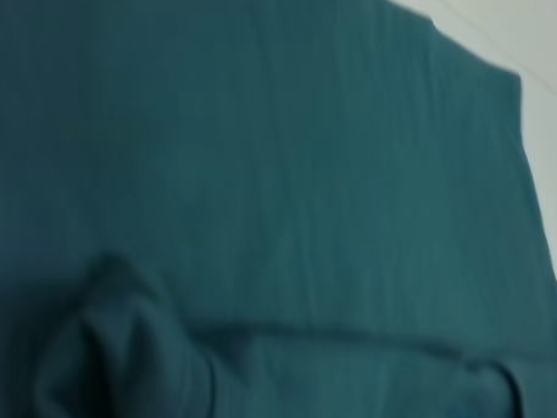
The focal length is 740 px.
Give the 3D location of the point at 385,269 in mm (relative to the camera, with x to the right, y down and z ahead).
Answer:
(59, 34, 409)

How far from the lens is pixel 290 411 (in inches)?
12.13

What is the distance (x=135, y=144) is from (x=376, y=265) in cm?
16.9

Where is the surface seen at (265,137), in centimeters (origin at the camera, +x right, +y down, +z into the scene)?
(-0.6, -3.4, 35.4)

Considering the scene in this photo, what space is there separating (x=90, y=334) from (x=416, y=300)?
23.4 cm

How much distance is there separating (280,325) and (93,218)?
0.337 feet

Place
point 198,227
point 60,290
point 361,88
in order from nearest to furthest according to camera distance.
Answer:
point 60,290, point 198,227, point 361,88

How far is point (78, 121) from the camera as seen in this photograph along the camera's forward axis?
266 millimetres

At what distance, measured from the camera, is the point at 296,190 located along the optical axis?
14.24 inches

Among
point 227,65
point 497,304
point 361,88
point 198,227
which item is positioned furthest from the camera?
point 497,304

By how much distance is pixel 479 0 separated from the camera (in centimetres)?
65.7

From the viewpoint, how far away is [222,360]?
0.28 metres

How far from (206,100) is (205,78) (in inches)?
0.42

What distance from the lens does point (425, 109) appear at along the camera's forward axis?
0.51 m

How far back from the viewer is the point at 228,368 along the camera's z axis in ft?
0.93

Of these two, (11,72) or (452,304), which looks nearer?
(11,72)

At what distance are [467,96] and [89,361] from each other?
1.353ft

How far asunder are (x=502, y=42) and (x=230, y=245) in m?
0.46

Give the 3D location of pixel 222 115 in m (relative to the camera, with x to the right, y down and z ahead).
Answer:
(-0.025, -0.042, 0.332)

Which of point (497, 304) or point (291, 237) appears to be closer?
point (291, 237)

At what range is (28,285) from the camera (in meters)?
0.23

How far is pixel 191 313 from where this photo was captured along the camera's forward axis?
0.28m

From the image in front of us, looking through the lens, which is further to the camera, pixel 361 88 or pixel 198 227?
pixel 361 88
